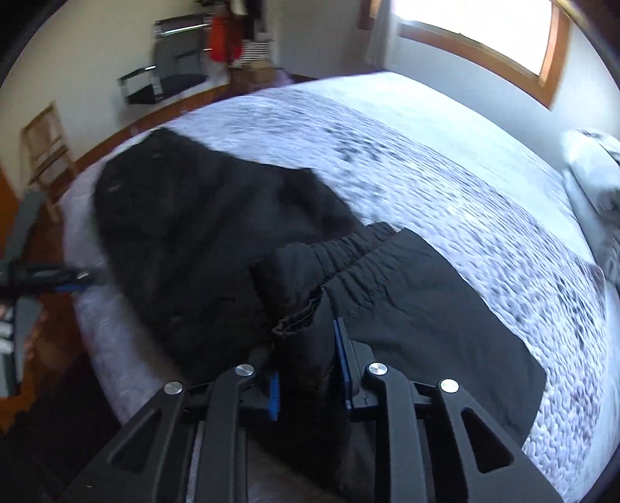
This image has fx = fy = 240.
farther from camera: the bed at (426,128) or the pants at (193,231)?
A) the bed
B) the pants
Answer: A
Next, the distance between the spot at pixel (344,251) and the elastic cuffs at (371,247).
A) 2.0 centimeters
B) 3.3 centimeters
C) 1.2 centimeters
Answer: B
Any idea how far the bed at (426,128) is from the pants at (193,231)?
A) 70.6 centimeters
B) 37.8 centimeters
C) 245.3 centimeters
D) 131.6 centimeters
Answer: A
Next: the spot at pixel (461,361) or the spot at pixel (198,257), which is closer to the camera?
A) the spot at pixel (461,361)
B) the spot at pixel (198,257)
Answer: A
